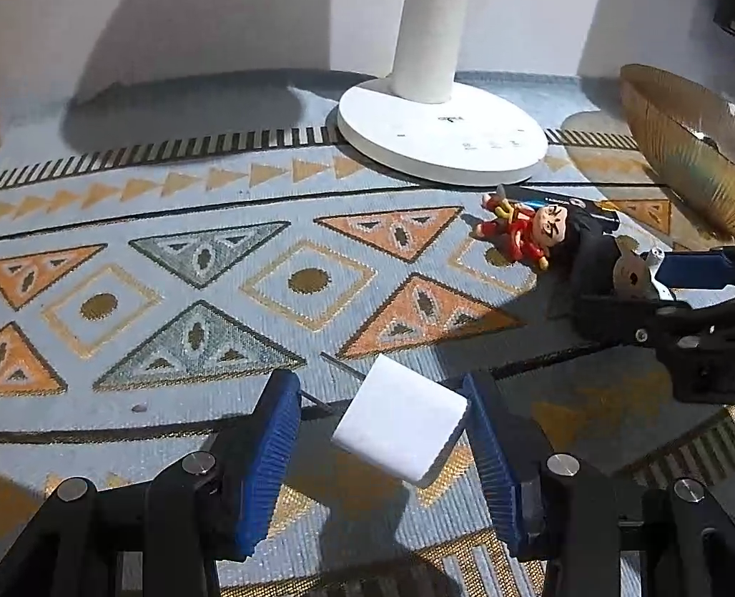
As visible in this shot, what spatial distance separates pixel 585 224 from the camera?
20.0cm

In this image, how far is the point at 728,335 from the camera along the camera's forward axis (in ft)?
0.335

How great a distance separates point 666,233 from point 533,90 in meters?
0.219

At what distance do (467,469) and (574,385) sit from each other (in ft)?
0.208

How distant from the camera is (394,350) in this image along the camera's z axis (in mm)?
176

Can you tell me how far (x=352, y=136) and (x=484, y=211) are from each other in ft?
0.318

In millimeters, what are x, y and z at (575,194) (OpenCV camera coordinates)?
(144, -71, 274)

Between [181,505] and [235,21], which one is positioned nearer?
[181,505]

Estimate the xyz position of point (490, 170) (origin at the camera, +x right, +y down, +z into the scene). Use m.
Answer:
(0.075, -0.077, 0.250)

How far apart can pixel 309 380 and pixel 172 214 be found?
0.415ft

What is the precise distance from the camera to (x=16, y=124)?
282 mm

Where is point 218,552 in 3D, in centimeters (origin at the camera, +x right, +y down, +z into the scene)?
(-2.7, 4.6, 6.7)

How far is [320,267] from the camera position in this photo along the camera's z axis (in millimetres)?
204

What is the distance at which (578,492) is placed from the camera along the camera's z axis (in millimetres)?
68

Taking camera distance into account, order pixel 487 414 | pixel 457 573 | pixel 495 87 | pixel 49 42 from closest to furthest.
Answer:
pixel 487 414, pixel 457 573, pixel 49 42, pixel 495 87

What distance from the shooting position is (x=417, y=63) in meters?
0.288

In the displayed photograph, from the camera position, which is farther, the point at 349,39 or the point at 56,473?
the point at 349,39

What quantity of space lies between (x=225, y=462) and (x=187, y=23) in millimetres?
348

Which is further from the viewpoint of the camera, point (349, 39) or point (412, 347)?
point (349, 39)

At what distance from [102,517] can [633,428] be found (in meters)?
0.186

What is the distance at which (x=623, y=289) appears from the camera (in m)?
0.174

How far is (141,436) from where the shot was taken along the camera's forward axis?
13.8cm

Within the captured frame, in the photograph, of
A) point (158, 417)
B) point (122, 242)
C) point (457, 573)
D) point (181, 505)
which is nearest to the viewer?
point (181, 505)
